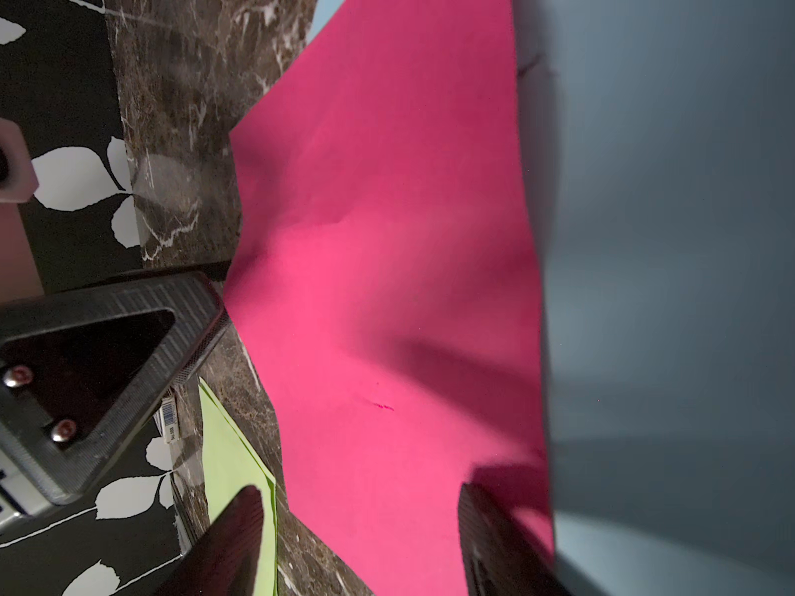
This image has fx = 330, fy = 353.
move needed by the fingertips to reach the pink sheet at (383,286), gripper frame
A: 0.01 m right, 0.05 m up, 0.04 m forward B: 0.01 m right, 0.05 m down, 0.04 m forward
A: 0.01 m right, 0.05 m up, 0.04 m forward
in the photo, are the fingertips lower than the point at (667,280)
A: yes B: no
A: yes
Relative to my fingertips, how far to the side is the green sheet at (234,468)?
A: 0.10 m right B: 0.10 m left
B: 0.10 m left
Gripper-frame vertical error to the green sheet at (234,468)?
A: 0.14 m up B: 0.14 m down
B: 0.14 m down
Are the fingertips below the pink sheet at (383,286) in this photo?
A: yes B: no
A: yes
